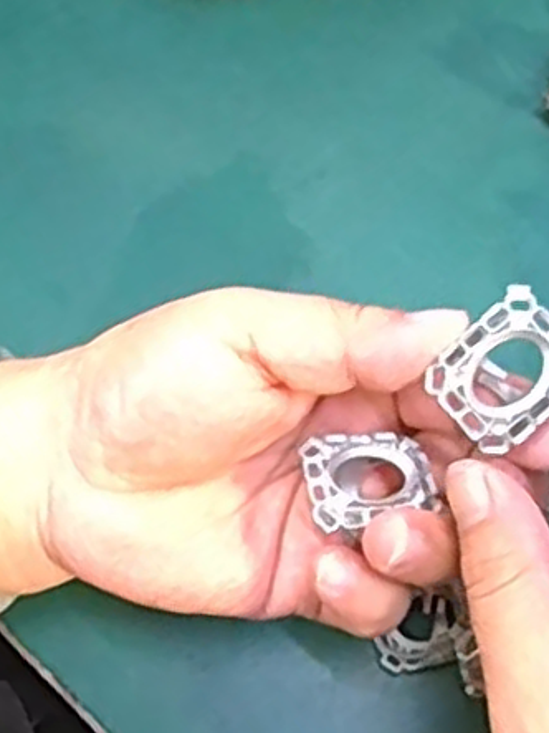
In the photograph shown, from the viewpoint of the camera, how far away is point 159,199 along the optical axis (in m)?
0.333

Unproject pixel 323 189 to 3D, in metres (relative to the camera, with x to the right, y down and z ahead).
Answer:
(0.016, -0.059, 0.335)

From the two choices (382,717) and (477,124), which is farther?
(477,124)

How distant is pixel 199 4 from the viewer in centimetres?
36.2

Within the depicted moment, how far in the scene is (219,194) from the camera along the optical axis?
0.333 m

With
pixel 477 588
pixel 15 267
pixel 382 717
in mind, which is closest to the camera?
pixel 477 588

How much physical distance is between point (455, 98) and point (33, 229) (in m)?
0.150

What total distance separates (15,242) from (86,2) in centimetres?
9.7

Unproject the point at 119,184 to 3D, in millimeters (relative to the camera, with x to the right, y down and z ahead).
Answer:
(-51, -60, 336)

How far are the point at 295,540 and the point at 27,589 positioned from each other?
6.7cm

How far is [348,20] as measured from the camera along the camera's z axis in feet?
1.165

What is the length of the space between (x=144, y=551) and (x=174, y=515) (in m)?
0.011

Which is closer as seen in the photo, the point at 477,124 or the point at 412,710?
the point at 412,710

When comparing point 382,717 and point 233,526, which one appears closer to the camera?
point 233,526

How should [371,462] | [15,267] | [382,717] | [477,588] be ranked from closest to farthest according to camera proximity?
1. [477,588]
2. [371,462]
3. [382,717]
4. [15,267]

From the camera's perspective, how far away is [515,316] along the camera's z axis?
216 mm

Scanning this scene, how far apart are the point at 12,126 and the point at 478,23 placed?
0.549ft

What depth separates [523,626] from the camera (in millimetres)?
200

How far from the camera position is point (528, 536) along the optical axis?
20.5 cm

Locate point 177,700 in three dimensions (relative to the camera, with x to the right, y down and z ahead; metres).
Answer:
(-0.026, 0.092, 0.281)

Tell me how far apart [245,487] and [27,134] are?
165 millimetres

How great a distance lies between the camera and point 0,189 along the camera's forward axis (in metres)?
0.337

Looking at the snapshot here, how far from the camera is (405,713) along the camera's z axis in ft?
0.908
